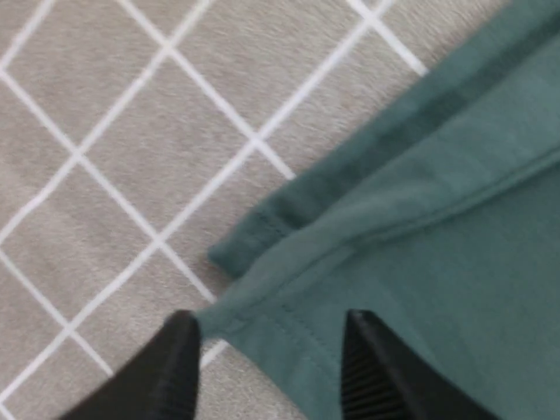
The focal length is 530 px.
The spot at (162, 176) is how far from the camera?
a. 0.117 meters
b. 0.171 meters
b

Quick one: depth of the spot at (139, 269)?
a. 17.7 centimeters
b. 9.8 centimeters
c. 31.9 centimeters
a

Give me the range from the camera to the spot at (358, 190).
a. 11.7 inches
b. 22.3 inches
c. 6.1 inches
c

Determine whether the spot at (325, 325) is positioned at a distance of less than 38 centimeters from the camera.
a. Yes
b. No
a

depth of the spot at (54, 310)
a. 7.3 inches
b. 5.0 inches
a

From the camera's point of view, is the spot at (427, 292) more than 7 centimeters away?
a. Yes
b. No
a

